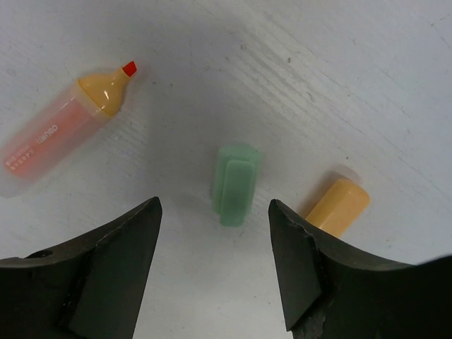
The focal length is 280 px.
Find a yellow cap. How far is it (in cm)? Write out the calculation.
Location: (339, 206)
Endpoints: (323, 195), (354, 220)
Size in the image = √((354 - 323)² + (220 - 195)²) = 40 px
Real size ≈ 2.4 cm
Distance = focal length · real size / size in the image = 280 · 2.4 / 40 = 16.8 cm
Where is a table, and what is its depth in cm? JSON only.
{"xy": [367, 63], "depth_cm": 14.4}
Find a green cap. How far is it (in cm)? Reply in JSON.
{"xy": [235, 183], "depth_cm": 15.1}
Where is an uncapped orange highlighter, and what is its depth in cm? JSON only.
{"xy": [63, 145], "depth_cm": 14.1}
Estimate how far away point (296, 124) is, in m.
0.15
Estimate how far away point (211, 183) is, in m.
0.17
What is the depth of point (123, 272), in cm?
9.7
